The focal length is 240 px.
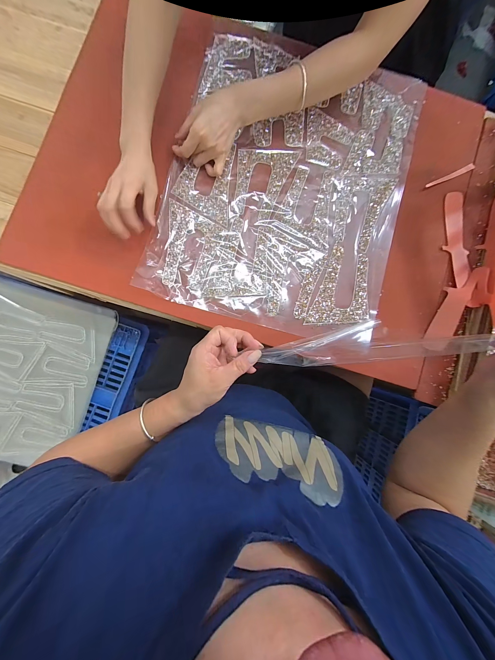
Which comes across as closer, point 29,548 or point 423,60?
point 29,548

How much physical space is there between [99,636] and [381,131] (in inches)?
29.21

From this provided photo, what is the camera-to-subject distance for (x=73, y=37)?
0.46 m

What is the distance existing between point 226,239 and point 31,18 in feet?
1.92

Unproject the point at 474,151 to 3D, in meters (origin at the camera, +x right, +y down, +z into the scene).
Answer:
(0.459, -0.362, 0.487)

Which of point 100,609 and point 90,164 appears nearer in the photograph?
point 100,609

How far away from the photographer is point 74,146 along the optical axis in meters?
0.43

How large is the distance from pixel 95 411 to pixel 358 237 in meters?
0.81

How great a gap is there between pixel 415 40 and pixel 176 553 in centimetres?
100.6

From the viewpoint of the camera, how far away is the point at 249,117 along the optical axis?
16.20 inches

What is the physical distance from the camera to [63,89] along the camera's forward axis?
45.2cm

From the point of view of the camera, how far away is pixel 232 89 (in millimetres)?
381

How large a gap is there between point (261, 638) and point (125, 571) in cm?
9.0

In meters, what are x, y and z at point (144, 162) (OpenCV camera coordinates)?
(-0.167, -0.273, 0.392)

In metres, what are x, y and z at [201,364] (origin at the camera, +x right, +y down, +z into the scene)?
(-0.053, 0.040, 0.280)

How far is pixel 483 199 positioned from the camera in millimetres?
481

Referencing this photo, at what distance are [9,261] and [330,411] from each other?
0.67 meters

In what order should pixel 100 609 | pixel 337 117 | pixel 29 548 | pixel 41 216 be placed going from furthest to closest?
1. pixel 337 117
2. pixel 41 216
3. pixel 29 548
4. pixel 100 609

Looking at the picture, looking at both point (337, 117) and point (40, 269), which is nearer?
point (40, 269)

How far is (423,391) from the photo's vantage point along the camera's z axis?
44.3 cm

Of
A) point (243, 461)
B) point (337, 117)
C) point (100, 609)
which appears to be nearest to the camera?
point (100, 609)

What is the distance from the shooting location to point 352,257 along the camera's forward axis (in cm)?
45.6

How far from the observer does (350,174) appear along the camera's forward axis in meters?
0.47
